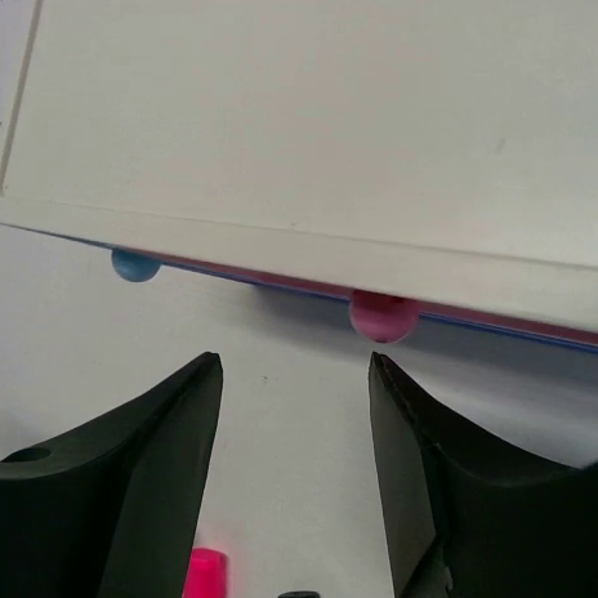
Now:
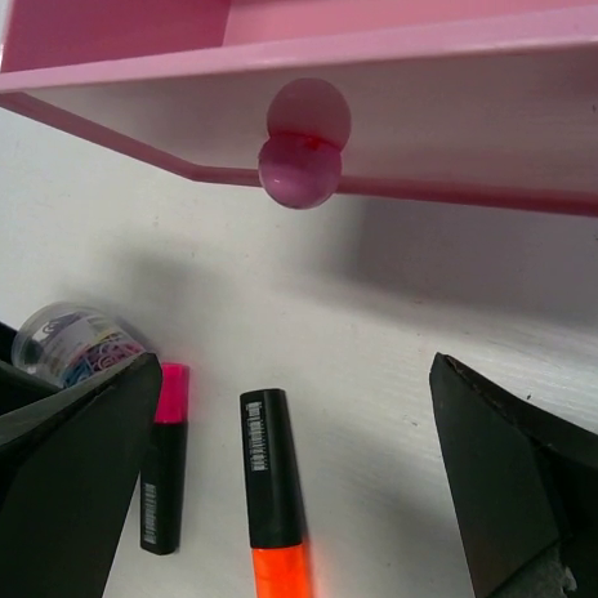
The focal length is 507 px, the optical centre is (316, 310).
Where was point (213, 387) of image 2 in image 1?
[249, 578]
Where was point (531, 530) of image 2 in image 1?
on the gripper
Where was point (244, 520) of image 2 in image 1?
out of view
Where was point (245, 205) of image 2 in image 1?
[272, 408]
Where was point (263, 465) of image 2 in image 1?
out of view
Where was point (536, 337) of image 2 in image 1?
hidden
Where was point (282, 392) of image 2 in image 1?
[317, 595]
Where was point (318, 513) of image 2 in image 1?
out of view
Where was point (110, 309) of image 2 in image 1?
hidden
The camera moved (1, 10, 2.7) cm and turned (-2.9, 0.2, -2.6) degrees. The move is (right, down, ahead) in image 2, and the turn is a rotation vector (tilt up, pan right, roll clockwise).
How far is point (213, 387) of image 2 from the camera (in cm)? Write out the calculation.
Same point in image 1: (249, 578)
Lens distortion: small
Corrected for the turn = (249, 578) rotated by (2.9, -0.2, 2.6) degrees = (238, 543)
Disparity in y = 543 - 387 = 156 px
Pixels from centre = 543 - 310 = 233 px
Depth = (focal length · move down - pixels from centre · move ahead) / disparity = (507 · 10 - 233 · 2.7) / 156 = (5070 - 629.1) / 156 = 4440.9 / 156 = 28.5 cm
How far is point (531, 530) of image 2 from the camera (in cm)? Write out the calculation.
Same point in image 1: it moves with the camera, so can't triangulate
Depth ≈ 8.3 cm
